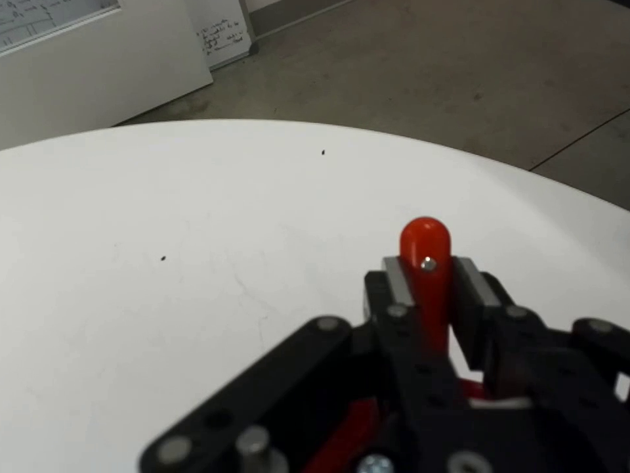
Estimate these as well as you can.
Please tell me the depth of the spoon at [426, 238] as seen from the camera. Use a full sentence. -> The depth at the spoon at [426, 238] is 15.8cm.
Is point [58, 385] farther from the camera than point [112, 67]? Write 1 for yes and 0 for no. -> 0
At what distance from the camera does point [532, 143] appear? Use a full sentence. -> The depth at point [532, 143] is 130.0cm.
